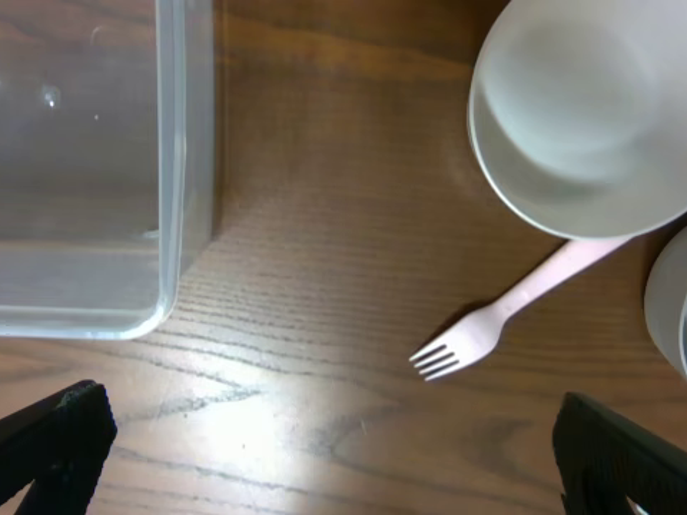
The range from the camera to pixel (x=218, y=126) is 242 millimeters.
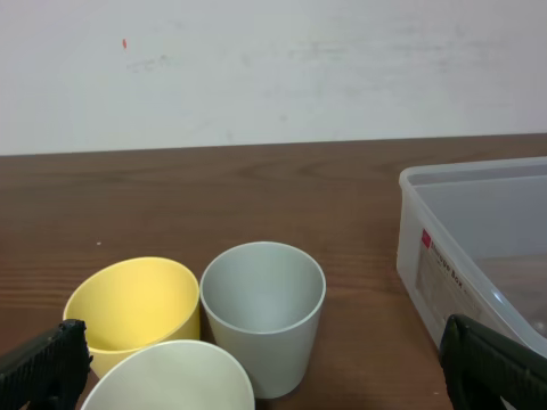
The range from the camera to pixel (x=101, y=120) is 567 millimeters.
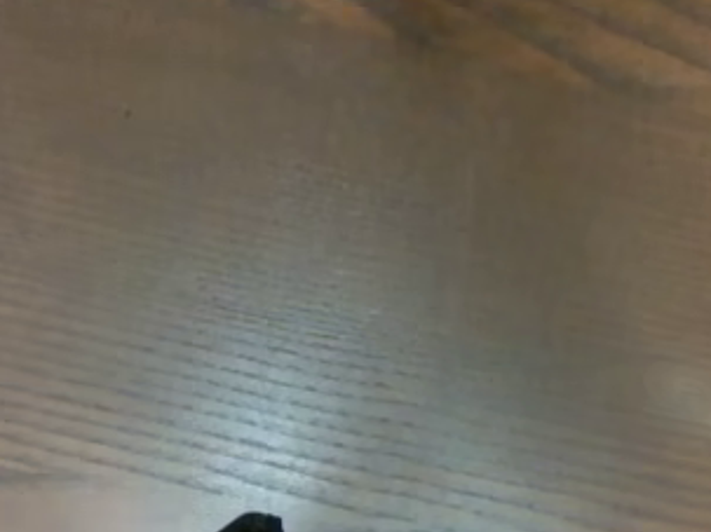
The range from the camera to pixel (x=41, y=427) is 303 millimeters.
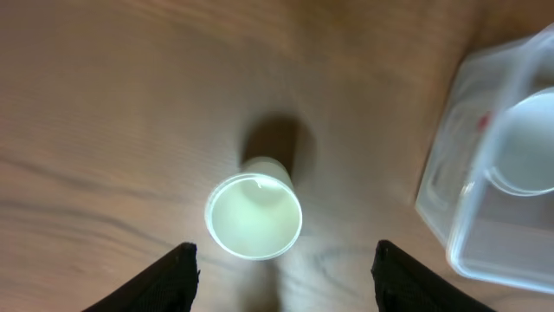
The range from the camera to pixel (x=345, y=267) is 326 millimeters.
